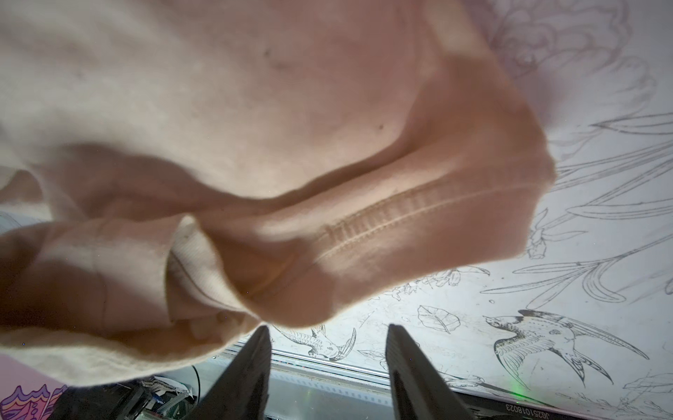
Operator question: how far should I jog the arm left/right and up/down to center on the beige t-shirt at <263, 158> in cm?
2.3cm left, then 6.6cm up
Approach-axis distance from fingertips to the beige t-shirt at <263, 158>, please. Answer in cm.
1.3cm
